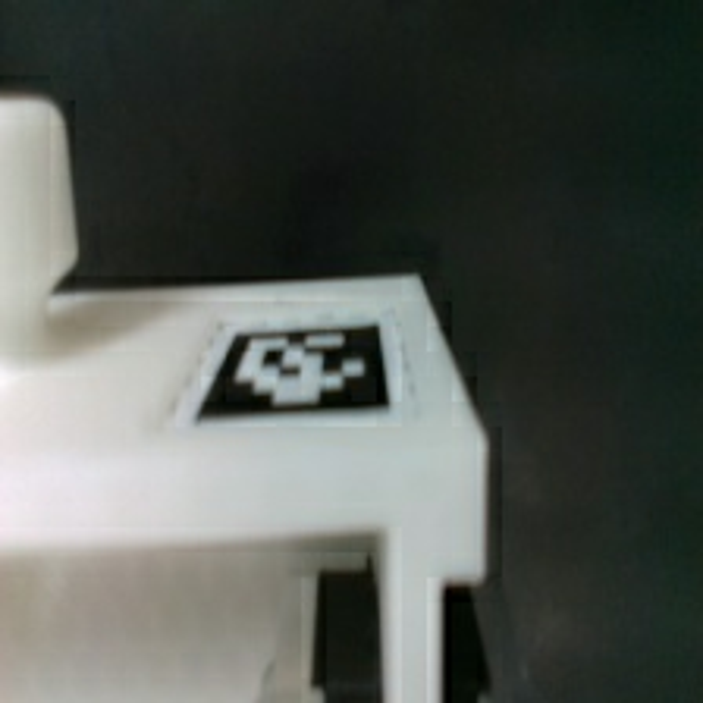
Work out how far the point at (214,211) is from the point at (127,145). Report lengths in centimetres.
2.3 cm
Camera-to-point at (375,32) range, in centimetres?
12.1 cm
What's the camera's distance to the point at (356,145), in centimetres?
12.6 cm
